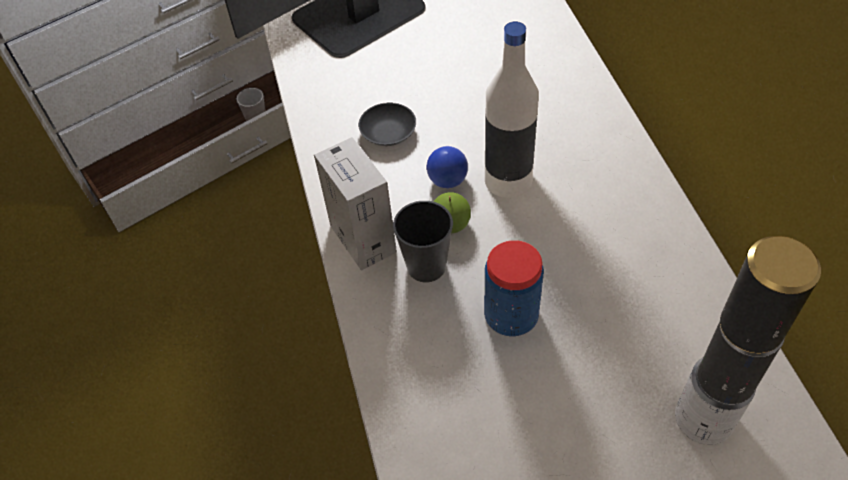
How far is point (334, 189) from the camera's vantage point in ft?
3.729

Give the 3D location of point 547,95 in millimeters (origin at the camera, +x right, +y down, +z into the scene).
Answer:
(213, -249, 1430)

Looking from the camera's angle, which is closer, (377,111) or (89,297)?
(377,111)

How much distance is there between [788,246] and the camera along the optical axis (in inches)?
31.09

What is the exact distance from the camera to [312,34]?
154.5 centimetres

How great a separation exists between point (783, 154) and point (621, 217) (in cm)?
114.8

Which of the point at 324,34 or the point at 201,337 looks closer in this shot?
the point at 324,34

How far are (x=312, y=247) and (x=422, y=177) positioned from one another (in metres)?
0.814

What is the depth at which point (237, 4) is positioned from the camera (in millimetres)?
1385

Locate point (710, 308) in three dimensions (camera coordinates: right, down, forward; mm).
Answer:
(402, 96, 1161)

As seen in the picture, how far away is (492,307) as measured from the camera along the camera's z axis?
1.108 meters

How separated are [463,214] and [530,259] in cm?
18.7

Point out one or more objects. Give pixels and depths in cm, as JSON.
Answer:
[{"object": "can", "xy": [769, 293], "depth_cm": 77.4}, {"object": "bowl", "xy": [387, 123], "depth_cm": 140.5}]

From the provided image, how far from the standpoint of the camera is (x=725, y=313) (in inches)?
33.77

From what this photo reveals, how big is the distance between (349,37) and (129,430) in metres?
0.982

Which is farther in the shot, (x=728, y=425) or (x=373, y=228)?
(x=373, y=228)

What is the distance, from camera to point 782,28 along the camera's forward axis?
248.7 cm

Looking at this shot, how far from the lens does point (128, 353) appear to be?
6.339 ft
